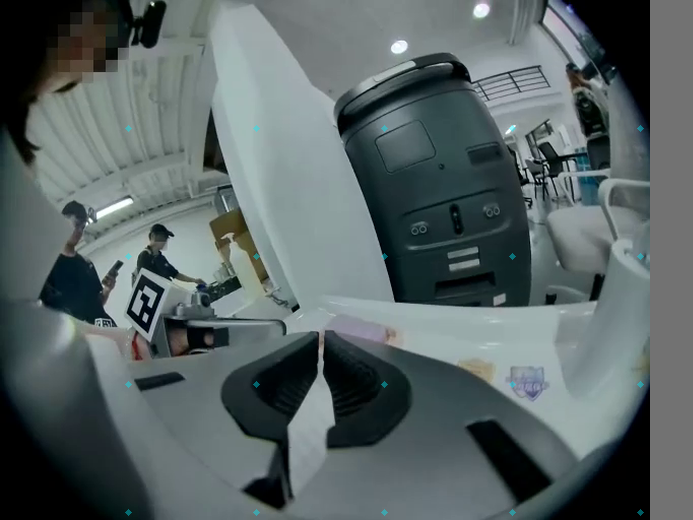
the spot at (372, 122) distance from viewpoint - 38.4 centimetres
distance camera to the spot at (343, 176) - 39.8 centimetres
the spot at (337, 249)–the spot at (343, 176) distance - 21.5 centimetres
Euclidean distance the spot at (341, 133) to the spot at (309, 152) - 27.8 centimetres
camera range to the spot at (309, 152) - 32.4 centimetres
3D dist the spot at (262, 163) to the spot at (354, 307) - 39.0 centimetres
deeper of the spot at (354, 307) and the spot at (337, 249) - the spot at (337, 249)
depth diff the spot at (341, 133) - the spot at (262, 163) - 14.9 centimetres
